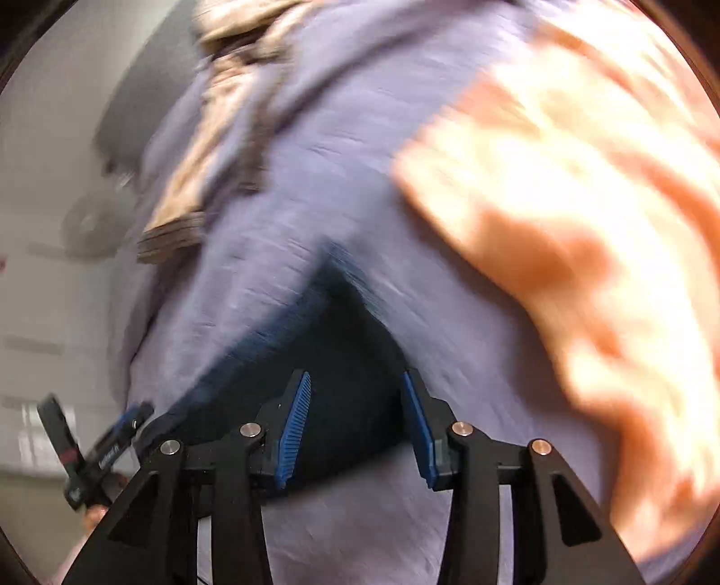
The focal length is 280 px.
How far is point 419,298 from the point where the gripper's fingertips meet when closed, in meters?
0.064

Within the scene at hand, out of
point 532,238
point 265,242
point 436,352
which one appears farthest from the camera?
point 265,242

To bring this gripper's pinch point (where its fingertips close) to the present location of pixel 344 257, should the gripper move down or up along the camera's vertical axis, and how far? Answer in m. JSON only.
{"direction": "up", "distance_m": 0.071}

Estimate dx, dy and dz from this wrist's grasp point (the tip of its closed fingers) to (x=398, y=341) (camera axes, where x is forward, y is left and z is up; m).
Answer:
(0.038, -0.024, 0.014)

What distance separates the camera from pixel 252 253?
10.09 inches

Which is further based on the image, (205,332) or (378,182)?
(205,332)

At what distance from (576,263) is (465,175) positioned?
83 mm

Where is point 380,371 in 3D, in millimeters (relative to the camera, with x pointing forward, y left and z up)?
(170, -15, -42)

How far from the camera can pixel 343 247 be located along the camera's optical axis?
0.197 metres

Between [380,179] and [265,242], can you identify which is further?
[265,242]

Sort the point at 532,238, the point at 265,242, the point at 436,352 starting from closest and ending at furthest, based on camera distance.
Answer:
the point at 532,238 < the point at 436,352 < the point at 265,242

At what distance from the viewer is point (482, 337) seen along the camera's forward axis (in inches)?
5.49

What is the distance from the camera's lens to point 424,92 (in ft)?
0.608

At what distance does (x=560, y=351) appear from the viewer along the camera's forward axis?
10.4cm

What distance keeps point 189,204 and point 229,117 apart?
188 mm

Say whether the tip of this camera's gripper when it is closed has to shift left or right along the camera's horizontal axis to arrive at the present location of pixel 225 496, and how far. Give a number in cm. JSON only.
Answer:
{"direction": "left", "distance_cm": 3.3}

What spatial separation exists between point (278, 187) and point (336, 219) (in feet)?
0.296

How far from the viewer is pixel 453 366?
0.480 ft

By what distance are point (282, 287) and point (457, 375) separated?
0.513 ft

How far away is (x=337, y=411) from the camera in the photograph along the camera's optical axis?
0.588 feet

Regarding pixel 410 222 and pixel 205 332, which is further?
pixel 205 332

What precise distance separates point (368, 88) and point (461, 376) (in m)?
0.273

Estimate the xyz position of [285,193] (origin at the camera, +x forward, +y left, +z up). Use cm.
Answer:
(23.8, 6.7, 10.5)

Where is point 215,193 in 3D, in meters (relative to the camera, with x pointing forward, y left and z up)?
(0.294, 0.178, 0.140)

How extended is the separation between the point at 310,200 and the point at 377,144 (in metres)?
0.073

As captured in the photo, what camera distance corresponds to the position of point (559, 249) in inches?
4.04

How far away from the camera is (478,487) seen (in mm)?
53
